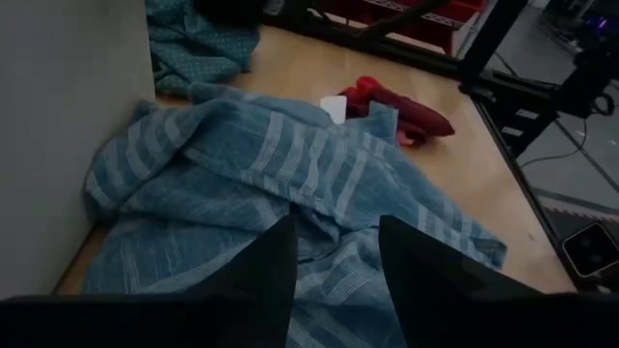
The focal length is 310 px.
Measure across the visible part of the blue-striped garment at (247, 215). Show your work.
Actual size ≈ 31.0 cm
Edge pixels: (84, 194), (506, 249)
Apparent size = √((506 - 84)² + (249 - 194)²) = 426 px
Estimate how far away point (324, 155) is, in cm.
18.9
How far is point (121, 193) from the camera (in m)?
0.19
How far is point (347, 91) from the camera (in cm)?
42.4
